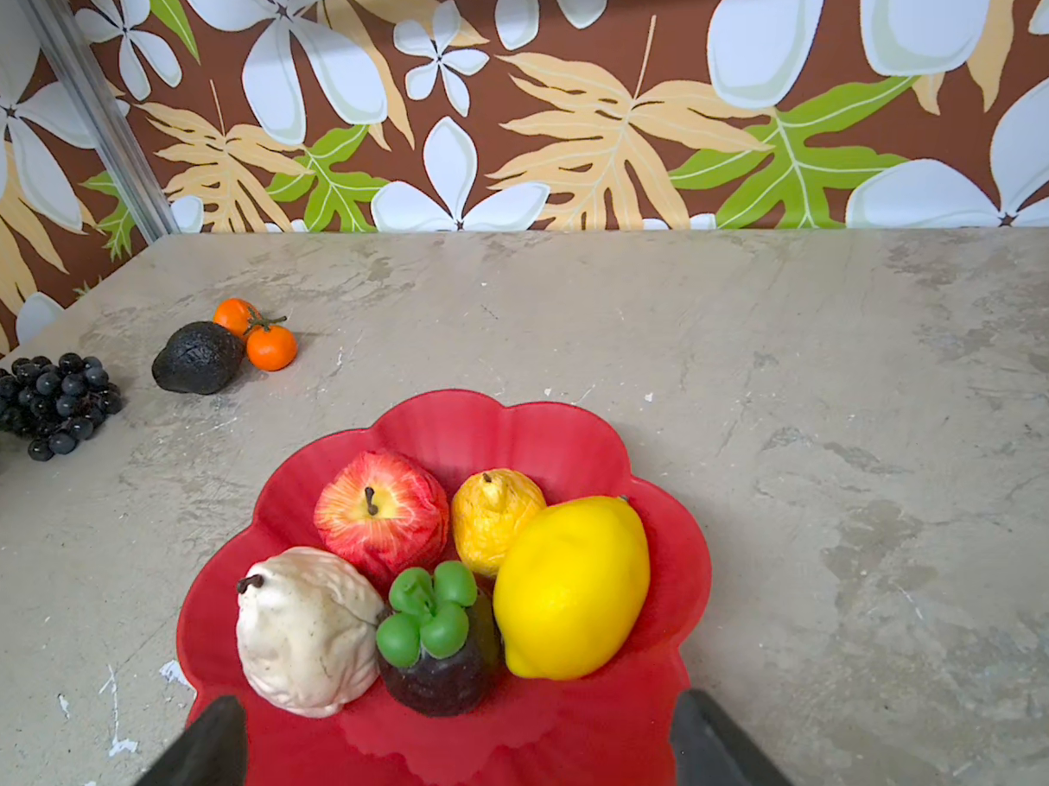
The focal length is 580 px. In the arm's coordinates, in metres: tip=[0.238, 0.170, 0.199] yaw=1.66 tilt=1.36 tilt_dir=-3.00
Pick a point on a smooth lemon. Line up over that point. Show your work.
Smooth lemon: pixel (572, 588)
Where the gripper would land: below the picture
Gap right in the picture ≈ 0.026 m
Gap up in the picture ≈ 0.104 m
Picture right, in the arm's axes = (cos(yaw), sin(yaw)) = (cos(1.66), sin(1.66)) = (-0.089, 0.996)
Picture up, in the arm's axes = (-sin(yaw), cos(yaw)) = (-0.996, -0.089)
Move = gap right × picture right + gap up × picture up = 0.026 × (-0.089, 0.996) + 0.104 × (-0.996, -0.089) = (-0.106, 0.017) m
New position = tip + move = (0.238, 0.170) + (-0.106, 0.017) = (0.132, 0.187) m
Length of the move = √((-0.106)² + 0.017²) = 0.107 m
Lined up before the move (within 0.02 m)? 0.107 ≥ 0.02, so no
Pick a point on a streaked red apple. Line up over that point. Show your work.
Streaked red apple: pixel (379, 511)
Where the gripper would land: below the picture
Gap right in the picture ≈ -0.062 m
Gap up in the picture ≈ 0.155 m
Picture right, in the arm's axes = (cos(yaw), sin(yaw)) = (cos(1.66), sin(1.66)) = (-0.089, 0.996)
Picture up, in the arm's axes = (-sin(yaw), cos(yaw)) = (-0.996, -0.089)
Move = gap right × picture right + gap up × picture up = -0.062 × (-0.089, 0.996) + 0.155 × (-0.996, -0.089) = (-0.149, -0.076) m
New position = tip + move = (0.238, 0.170) + (-0.149, -0.076) = (0.089, 0.094) m
Length of the move = √((-0.149)² + (-0.076)²) = 0.167 m
Lined up before the move (within 0.02 m)? 0.167 ≥ 0.02, so no
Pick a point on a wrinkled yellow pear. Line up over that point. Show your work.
Wrinkled yellow pear: pixel (495, 518)
Where the gripper would land: below the picture
Gap right in the picture ≈ -0.005 m
Gap up in the picture ≈ 0.156 m
Picture right, in the arm's axes = (cos(yaw), sin(yaw)) = (cos(1.66), sin(1.66)) = (-0.089, 0.996)
Picture up, in the arm's axes = (-sin(yaw), cos(yaw)) = (-0.996, -0.089)
Move = gap right × picture right + gap up × picture up = -0.005 × (-0.089, 0.996) + 0.156 × (-0.996, -0.089) = (-0.155, -0.019) m
New position = tip + move = (0.238, 0.170) + (-0.155, -0.019) = (0.083, 0.151) m
Length of the move = √((-0.155)² + (-0.019)²) = 0.156 m
Lined up before the move (within 0.02 m)? 0.156 ≥ 0.02, so no
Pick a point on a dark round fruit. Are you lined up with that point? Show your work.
Dark round fruit: pixel (439, 641)
Where the gripper would land: below the picture
Gap right in the picture ≈ -0.032 m
Gap up in the picture ≈ 0.091 m
Picture right, in the arm's axes = (cos(yaw), sin(yaw)) = (cos(1.66), sin(1.66)) = (-0.089, 0.996)
Picture up, in the arm's axes = (-sin(yaw), cos(yaw)) = (-0.996, -0.089)
Move = gap right × picture right + gap up × picture up = -0.032 × (-0.089, 0.996) + 0.091 × (-0.996, -0.089) = (-0.088, -0.040) m
New position = tip + move = (0.238, 0.170) + (-0.088, -0.040) = (0.150, 0.130) m
Length of the move = √((-0.088)² + (-0.040)²) = 0.097 m
Lined up (within 0.02 m)? 0.097 ≥ 0.02, so no
